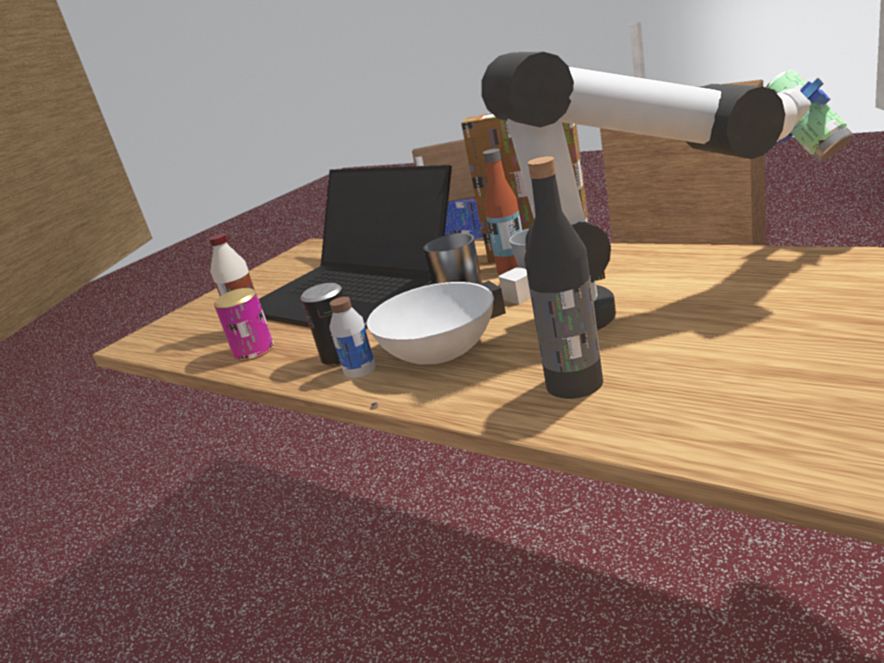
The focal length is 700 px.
Query: I'd like the distance from the camera to the bottle located at column 560, row 293.
A) 665.2cm
B) 167.0cm
C) 333.3cm
D) 83.7cm
Result: D
Query: I'd like the distance from the camera to the surface at column 829, row 324.
A) 147.0cm
B) 93.2cm
Result: B
Query: I'd like the distance from the camera to the mug located at column 453, row 260.
A) 75.2cm
B) 307.9cm
C) 120.3cm
D) 192.4cm
Result: C
Query: I'd like the distance from the camera to the cube located at column 514, row 286.
A) 33.8cm
B) 18.0cm
C) 63.3cm
D) 118.6cm
Result: D
Query: I'd like the distance from the camera to the surface at column 16, row 496.
A) 264.4cm
B) 572.5cm
C) 1239.5cm
D) 122.1cm
Result: A
